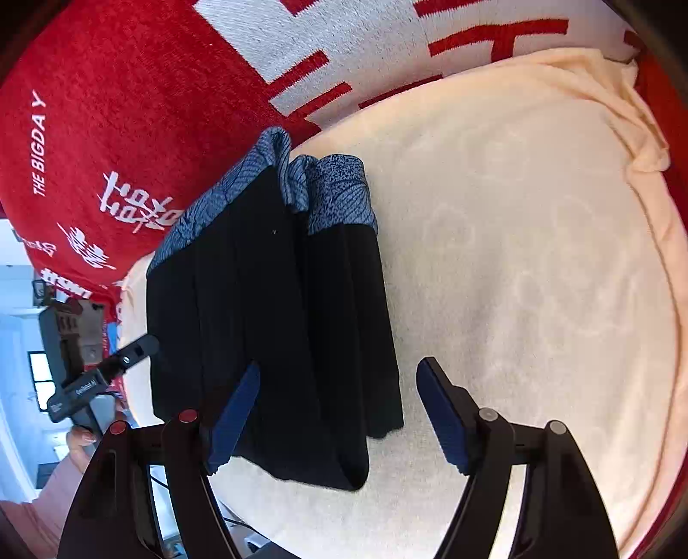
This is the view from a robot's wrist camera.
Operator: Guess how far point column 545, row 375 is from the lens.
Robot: Maybe 100 mm.
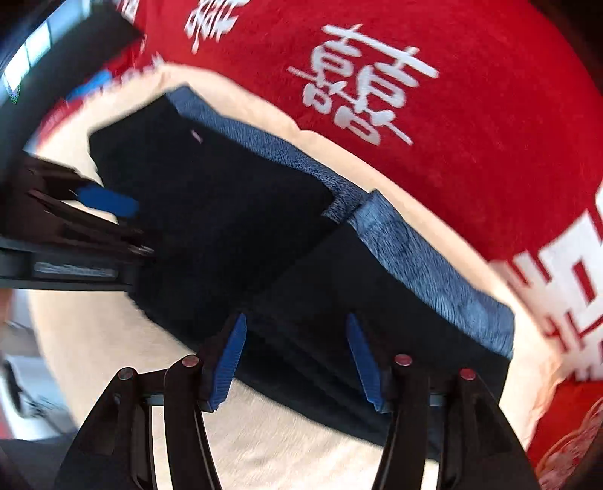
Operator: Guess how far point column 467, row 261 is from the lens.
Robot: Maybe 211 mm.
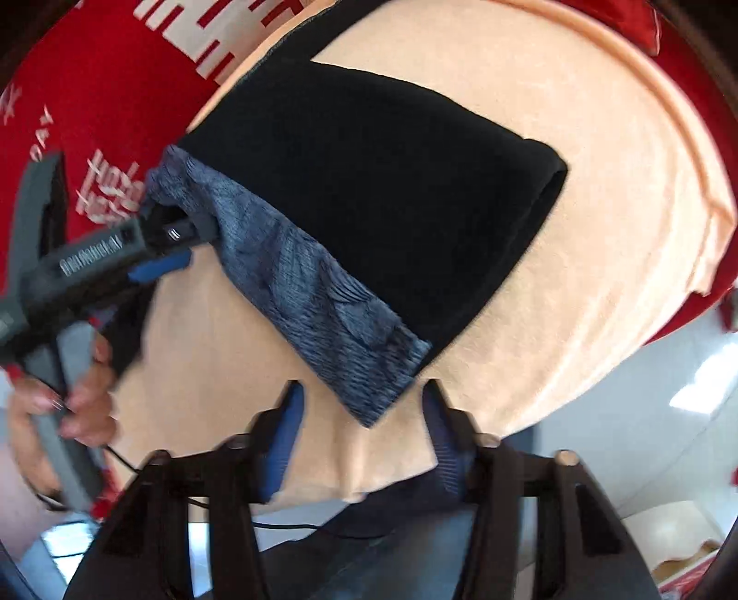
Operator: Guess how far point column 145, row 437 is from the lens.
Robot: Maybe 240 mm.
